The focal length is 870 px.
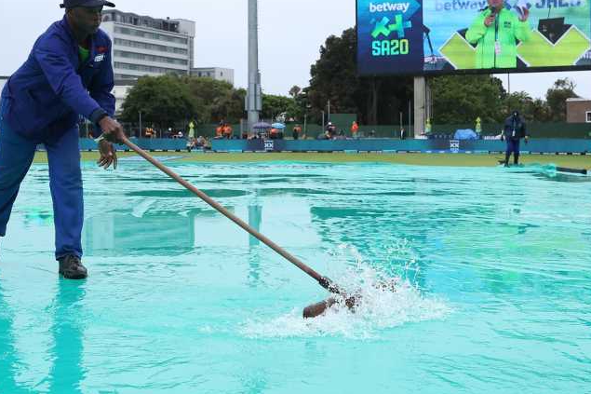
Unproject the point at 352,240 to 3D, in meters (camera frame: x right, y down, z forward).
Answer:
(0.46, 0.35, 6.94)

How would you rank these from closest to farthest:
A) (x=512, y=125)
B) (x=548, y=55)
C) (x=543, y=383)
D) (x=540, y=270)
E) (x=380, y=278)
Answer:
(x=543, y=383)
(x=380, y=278)
(x=540, y=270)
(x=512, y=125)
(x=548, y=55)

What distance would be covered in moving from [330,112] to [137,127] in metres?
16.4

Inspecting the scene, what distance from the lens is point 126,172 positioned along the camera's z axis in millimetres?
19570

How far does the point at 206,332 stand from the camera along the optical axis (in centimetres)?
370

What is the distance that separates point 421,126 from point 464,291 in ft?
138

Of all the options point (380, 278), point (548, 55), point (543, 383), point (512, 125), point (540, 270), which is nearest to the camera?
point (543, 383)

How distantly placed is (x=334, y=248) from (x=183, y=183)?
2.16 metres

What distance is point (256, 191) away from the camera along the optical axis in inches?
514

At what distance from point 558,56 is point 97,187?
3050cm

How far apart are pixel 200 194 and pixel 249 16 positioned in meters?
38.9

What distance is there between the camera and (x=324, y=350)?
336 cm

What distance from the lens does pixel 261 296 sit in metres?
4.53

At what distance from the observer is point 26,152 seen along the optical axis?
5579 millimetres

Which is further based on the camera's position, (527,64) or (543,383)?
(527,64)

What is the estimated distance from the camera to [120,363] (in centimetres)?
323

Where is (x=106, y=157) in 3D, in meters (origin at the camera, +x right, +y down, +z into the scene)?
(-1.17, -0.24, 5.47)

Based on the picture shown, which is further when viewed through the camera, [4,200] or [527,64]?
[527,64]

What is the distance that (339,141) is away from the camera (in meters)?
43.4

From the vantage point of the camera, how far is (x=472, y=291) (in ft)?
15.2

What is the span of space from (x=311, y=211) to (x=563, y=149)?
32799mm

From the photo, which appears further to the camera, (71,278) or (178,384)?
(71,278)

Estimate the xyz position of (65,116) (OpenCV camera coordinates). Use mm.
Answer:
(-1407, -491, 5419)
